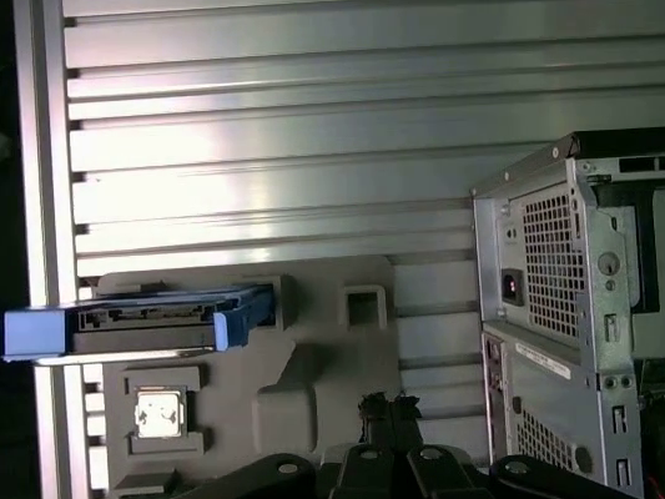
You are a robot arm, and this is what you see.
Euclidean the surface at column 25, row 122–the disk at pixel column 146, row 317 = 249 millimeters
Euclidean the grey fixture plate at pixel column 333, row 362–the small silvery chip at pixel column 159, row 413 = 128 millimeters
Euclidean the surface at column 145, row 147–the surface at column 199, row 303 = 197 millimeters
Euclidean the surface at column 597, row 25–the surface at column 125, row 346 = 396 millimeters
